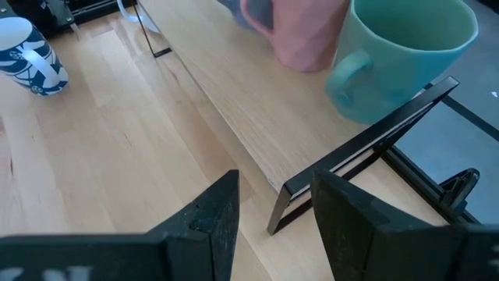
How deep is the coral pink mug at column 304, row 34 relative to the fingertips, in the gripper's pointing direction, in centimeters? 16.5 centimeters forward.
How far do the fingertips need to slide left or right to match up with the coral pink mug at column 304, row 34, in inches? It comes to 1.6 inches to the right.
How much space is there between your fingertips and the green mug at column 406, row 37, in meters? About 0.198 meters.
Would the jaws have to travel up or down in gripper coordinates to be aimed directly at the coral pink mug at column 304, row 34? Shift up.
